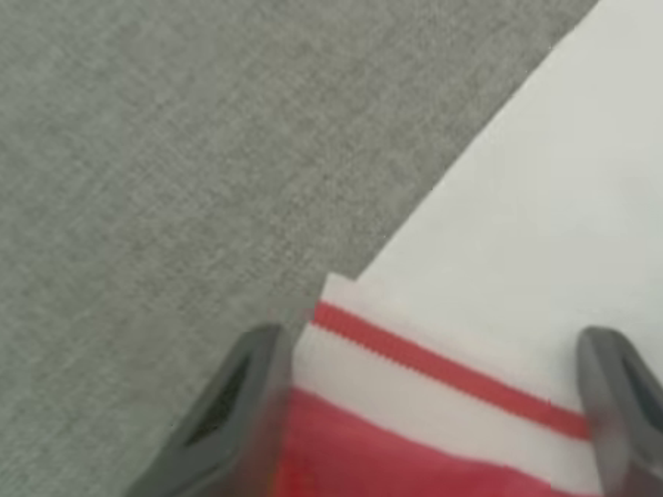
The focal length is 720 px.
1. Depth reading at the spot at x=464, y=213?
The depth of the spot at x=464, y=213 is 11.5 centimetres.
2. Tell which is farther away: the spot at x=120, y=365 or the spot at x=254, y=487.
In terms of distance to the camera, between the spot at x=120, y=365 and the spot at x=254, y=487 the larger belongs to the spot at x=120, y=365.
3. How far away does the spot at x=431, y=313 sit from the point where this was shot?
The range from the camera to the spot at x=431, y=313 is 11.1 centimetres.
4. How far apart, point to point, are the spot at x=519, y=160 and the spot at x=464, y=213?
The real-world distance between the spot at x=519, y=160 and the spot at x=464, y=213 is approximately 1.3 centimetres.
